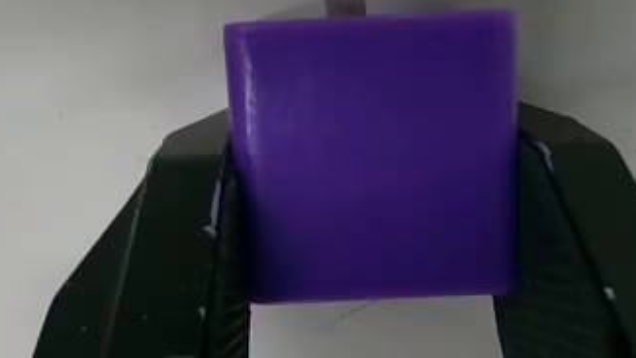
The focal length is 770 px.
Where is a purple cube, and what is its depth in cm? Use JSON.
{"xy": [370, 153], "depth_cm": 7.5}
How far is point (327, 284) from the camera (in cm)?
7.7
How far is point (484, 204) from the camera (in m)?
0.076
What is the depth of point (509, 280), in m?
0.078
